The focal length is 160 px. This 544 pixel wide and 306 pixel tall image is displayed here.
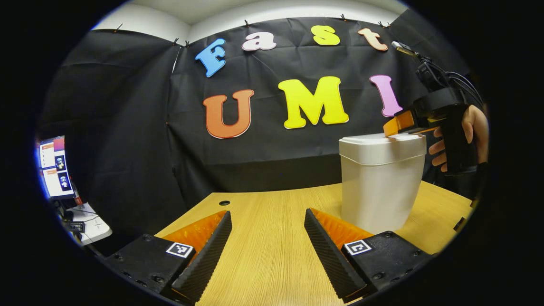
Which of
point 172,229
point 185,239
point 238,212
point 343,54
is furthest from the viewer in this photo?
point 343,54

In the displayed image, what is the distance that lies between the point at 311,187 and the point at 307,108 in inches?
17.78

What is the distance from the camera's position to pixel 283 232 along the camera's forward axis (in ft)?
1.247

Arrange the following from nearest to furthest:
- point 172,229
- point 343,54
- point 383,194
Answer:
point 383,194
point 172,229
point 343,54

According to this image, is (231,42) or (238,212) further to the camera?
(231,42)

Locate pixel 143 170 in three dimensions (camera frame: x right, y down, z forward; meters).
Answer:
(-0.623, 0.099, 0.539)

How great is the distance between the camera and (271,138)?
0.736 m

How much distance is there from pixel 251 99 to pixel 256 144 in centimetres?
26.7

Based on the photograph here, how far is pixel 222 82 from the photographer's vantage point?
0.729m

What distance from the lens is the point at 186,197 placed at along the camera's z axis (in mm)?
741

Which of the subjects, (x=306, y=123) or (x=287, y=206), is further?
(x=306, y=123)

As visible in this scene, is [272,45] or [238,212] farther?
[272,45]

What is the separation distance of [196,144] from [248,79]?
485 mm

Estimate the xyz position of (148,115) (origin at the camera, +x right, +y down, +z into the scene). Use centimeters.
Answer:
(-64.5, -22.2, 57.6)

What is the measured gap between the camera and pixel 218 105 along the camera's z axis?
2.393ft

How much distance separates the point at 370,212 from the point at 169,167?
2.905 feet

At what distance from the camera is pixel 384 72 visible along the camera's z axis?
24.10 inches

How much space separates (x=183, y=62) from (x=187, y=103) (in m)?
0.366

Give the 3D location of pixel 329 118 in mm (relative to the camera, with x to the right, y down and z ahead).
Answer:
(291, -195, 703)

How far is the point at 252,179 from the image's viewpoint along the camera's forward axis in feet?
2.466

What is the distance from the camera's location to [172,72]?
0.688 metres

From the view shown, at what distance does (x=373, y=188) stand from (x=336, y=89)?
66.1 centimetres

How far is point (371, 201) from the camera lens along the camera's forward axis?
0.776 ft
